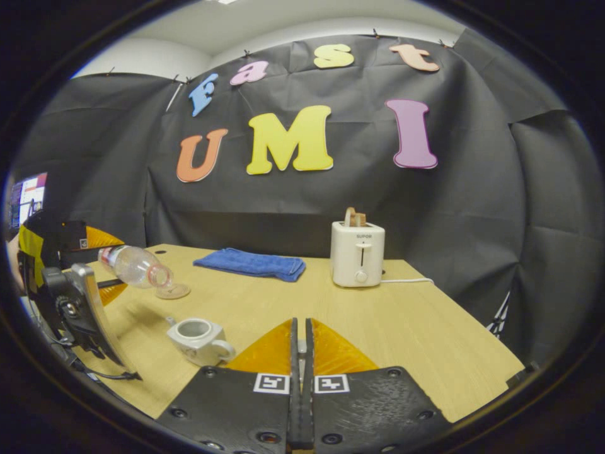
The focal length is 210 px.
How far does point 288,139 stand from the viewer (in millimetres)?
729

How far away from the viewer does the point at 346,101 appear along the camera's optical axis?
2.076 feet

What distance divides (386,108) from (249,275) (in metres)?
0.784

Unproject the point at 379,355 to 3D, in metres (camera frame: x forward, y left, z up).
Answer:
(0.211, -0.106, -0.201)

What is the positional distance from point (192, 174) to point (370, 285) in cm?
95.1

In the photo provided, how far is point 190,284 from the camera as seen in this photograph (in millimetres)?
445

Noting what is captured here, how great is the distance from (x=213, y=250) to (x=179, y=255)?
153 mm

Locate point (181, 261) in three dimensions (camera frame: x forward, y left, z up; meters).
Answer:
(0.628, 0.439, -0.141)

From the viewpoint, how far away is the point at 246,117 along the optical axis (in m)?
0.796

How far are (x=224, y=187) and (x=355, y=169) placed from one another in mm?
550

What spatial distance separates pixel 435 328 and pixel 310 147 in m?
0.727

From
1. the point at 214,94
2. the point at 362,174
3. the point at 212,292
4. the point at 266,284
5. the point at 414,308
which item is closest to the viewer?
the point at 414,308

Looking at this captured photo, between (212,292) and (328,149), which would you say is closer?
(212,292)

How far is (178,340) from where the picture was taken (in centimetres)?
15.9

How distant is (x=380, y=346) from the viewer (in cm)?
23.2

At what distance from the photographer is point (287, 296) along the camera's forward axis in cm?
42.9

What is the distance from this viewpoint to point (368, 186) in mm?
638

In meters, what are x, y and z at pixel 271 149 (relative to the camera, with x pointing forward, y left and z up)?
(0.759, 0.127, 0.360)

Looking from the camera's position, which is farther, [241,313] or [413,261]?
[413,261]

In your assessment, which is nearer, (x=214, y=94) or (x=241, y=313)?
(x=241, y=313)

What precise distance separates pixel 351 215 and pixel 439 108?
57.6cm

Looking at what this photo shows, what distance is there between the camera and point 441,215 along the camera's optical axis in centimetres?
56.4

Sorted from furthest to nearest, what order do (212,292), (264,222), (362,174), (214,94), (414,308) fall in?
(214,94) → (264,222) → (362,174) → (212,292) → (414,308)
